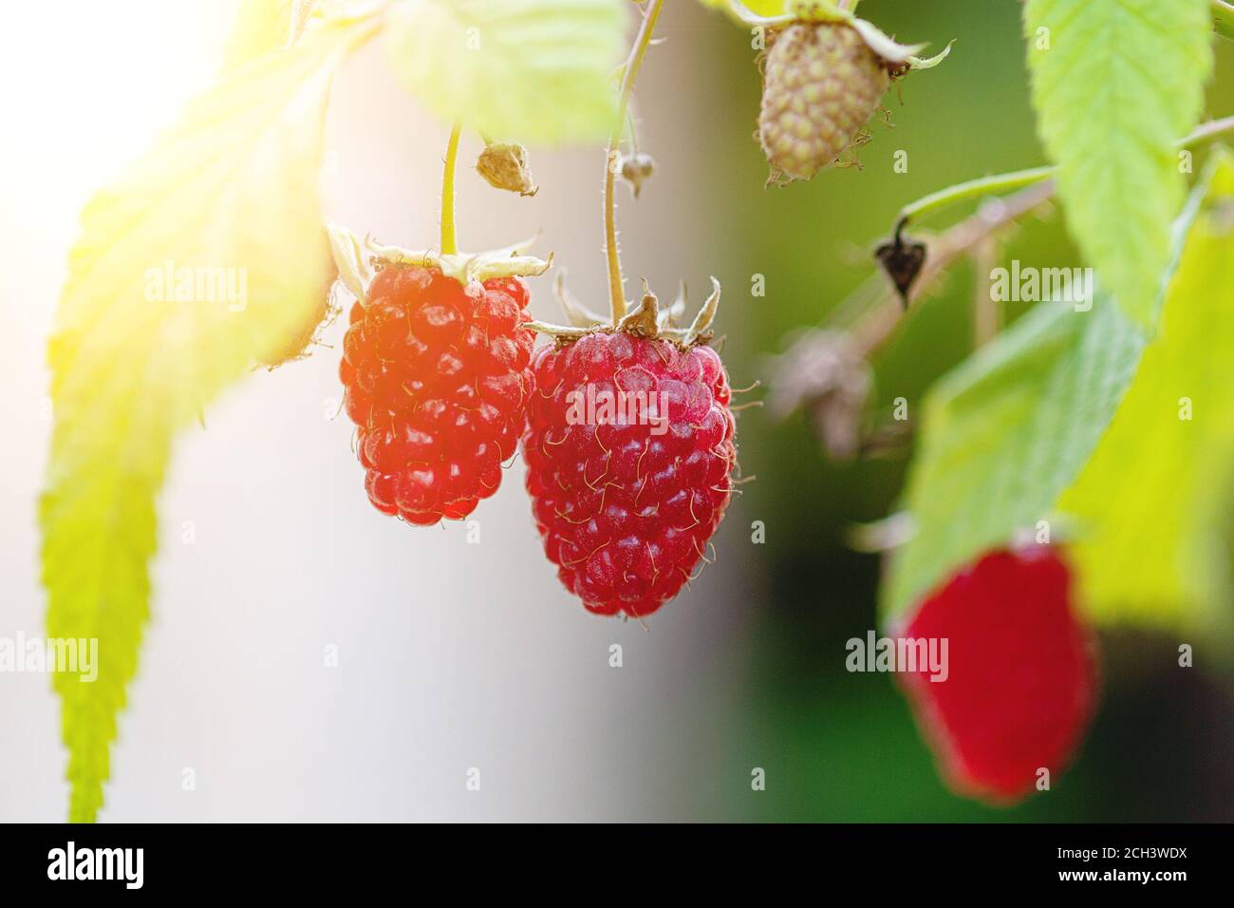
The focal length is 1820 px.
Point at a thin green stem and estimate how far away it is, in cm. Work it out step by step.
Position in the image: (974, 190)
Edge pixels: (900, 213), (1054, 168)
Span in the image = √((1054 - 900)² + (213 - 168)²) = 160 px
True span ≈ 1.5 cm
Distance = focal length · true span / span in the image = 1820 · 1.5 / 160 = 17.1 cm
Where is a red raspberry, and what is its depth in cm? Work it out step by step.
Position in the image: (627, 464)
Edge pixels: (625, 611), (629, 333)
Span in the image = √((629 - 625)² + (611 - 333)²) = 278 px
True span ≈ 2.7 cm
Distance = focal length · true span / span in the image = 1820 · 2.7 / 278 = 17.7 cm
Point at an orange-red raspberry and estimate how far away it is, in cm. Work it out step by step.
Position in the image: (436, 388)
Edge pixels: (426, 524), (443, 274)
Span in the image = √((443 - 426)² + (524 - 274)²) = 251 px
True span ≈ 2.3 cm
Distance = focal length · true span / span in the image = 1820 · 2.3 / 251 = 16.7 cm
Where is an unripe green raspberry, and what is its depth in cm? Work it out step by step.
Position in the image: (817, 95)
Edge pixels: (785, 176), (846, 24)
Span in the image = √((846 - 785)² + (176 - 24)²) = 164 px
True span ≈ 1.4 cm
Distance = focal length · true span / span in the image = 1820 · 1.4 / 164 = 15.5 cm
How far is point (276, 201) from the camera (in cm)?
14.6
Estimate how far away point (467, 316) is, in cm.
17.1
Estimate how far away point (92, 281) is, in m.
0.15
